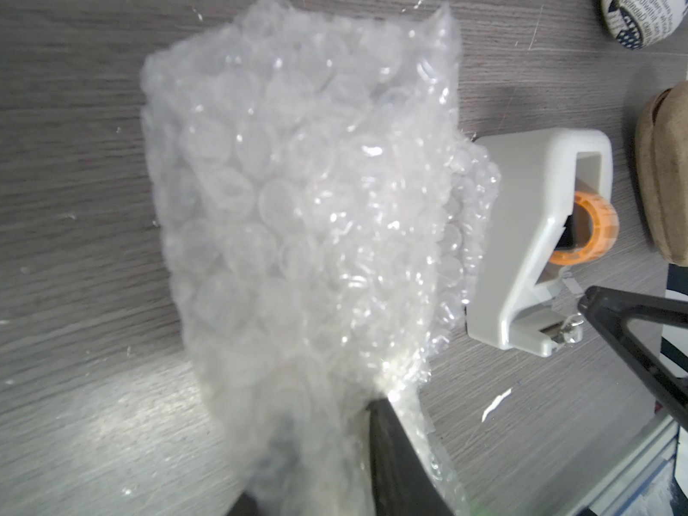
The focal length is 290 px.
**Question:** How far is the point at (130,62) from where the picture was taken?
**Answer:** 0.090 m

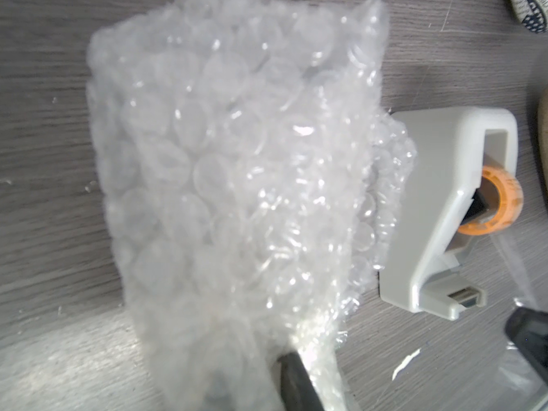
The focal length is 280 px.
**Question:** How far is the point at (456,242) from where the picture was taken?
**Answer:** 0.161 m

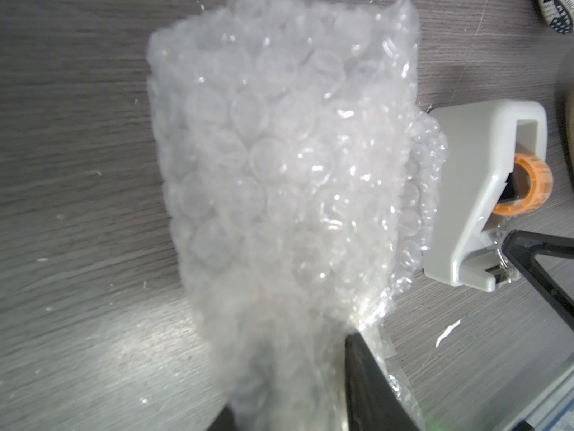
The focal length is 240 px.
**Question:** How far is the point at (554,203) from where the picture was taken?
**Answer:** 0.228 m

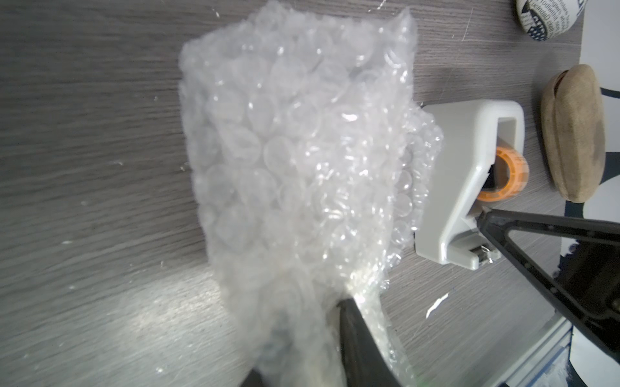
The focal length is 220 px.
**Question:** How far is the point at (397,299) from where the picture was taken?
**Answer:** 0.182 m

